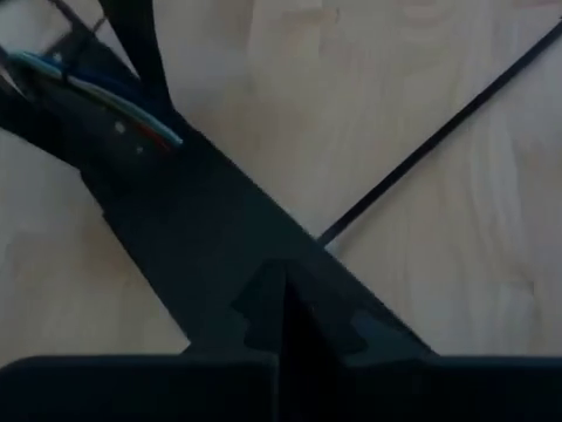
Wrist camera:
Does the surface at x=542, y=102 lie farther from the camera than the surface at x=285, y=109? Return JSON.
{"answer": false}
The surface at x=353, y=31 is how far from the surface at x=18, y=215? Answer in centimeters. Return JSON.
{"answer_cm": 23.4}
Tell me how far into the scene the surface at x=521, y=126 sits, measured from the camera. Answer in centimeters. Return JSON.
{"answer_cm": 17.8}
What's the distance to the surface at x=18, y=174 from the camera position? Answer in centimeters. Return JSON.
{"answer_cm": 23.5}
I want to know how far the surface at x=18, y=215 is from the camera. Answer in centimeters. Return JSON.
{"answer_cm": 22.2}
Report the depth value at the surface at x=353, y=31. Answer in centimeters. Return JSON.
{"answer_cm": 22.7}
